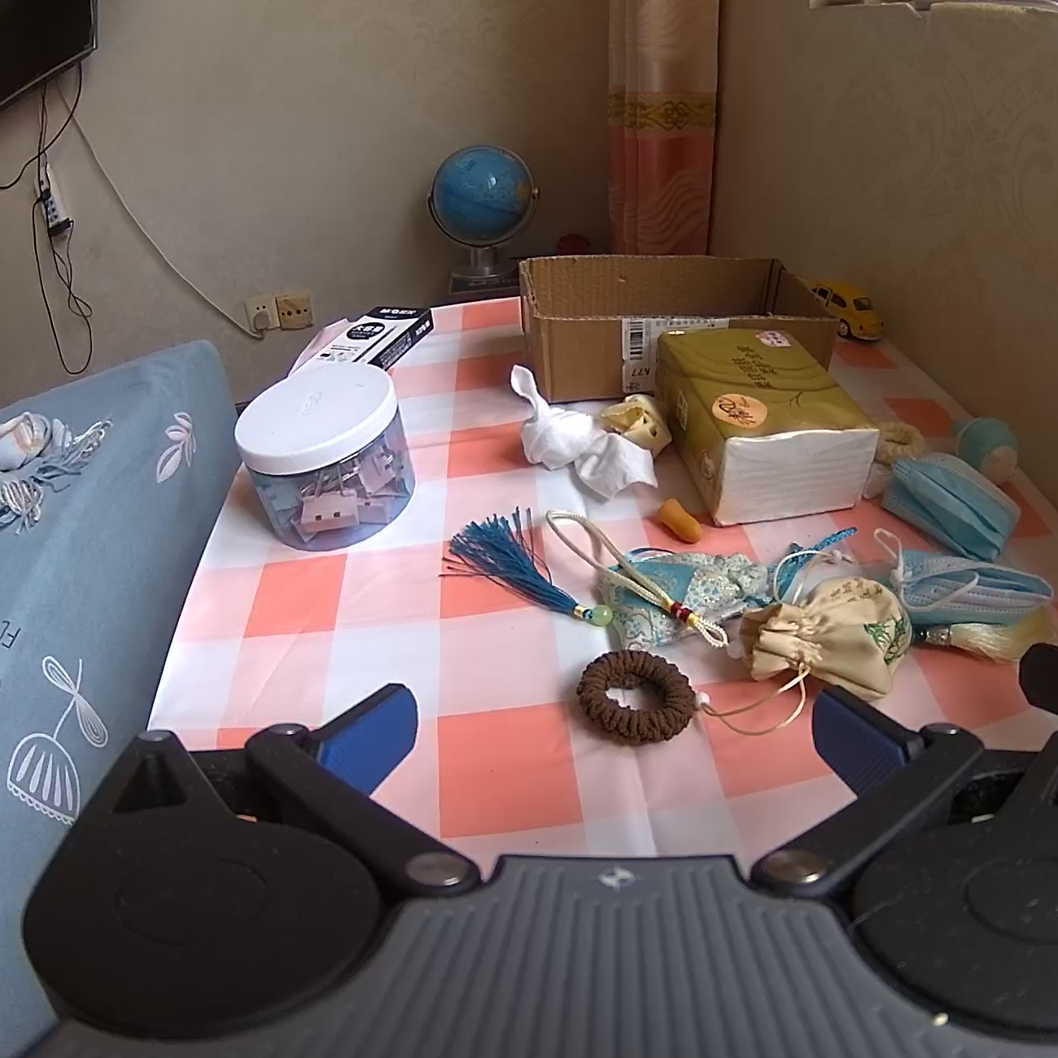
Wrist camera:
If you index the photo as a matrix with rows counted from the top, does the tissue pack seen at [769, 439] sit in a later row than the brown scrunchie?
No
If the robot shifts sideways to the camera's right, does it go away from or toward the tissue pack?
Toward
